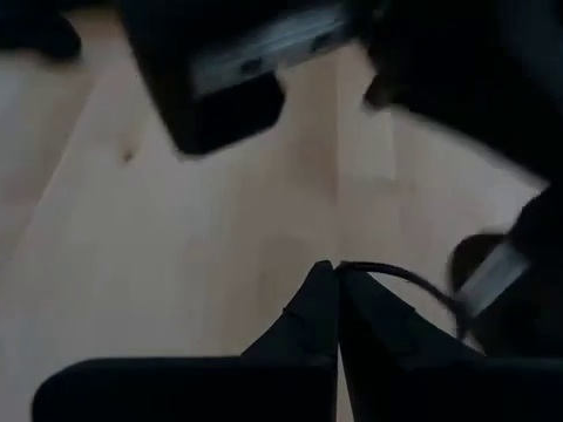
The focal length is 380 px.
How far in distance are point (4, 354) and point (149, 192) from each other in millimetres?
105

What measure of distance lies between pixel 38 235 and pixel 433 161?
10.07 inches

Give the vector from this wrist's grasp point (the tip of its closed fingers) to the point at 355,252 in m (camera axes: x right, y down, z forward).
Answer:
(0.030, 0.006, 0.121)

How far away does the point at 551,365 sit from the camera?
0.111 ft

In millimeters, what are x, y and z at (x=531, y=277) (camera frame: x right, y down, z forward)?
(73, 19, 107)

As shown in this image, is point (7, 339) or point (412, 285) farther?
point (412, 285)

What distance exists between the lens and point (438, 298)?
22.1 centimetres

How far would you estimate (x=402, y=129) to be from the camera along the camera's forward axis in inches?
11.36

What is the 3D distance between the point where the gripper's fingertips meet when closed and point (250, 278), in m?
0.111

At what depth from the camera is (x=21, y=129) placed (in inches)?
9.55

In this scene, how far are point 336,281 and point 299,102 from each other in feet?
0.723

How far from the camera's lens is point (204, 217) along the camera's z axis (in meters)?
0.228

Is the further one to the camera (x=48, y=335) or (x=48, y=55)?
(x=48, y=55)

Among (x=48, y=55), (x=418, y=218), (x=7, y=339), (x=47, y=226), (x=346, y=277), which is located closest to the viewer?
(x=346, y=277)

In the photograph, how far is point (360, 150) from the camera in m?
0.272

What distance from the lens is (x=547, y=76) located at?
0.086 m

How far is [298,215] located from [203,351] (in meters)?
0.095

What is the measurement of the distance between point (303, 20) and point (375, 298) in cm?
6.7

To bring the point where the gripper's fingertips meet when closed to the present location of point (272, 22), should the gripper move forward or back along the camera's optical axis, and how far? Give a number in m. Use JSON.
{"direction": "back", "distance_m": 0.020}

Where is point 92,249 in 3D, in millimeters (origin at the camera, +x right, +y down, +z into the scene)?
(-102, 21, 210)

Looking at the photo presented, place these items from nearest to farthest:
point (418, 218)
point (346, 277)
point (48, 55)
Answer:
point (346, 277), point (418, 218), point (48, 55)

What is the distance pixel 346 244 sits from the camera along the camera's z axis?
9.11 inches

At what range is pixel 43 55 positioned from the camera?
27.6cm

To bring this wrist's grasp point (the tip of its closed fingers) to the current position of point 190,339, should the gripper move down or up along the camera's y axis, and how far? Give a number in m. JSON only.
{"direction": "down", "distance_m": 0.045}

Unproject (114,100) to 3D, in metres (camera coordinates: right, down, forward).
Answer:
(-0.113, -0.075, 0.265)

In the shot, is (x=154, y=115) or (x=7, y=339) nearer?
(x=7, y=339)

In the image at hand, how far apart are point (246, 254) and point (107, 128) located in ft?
0.413
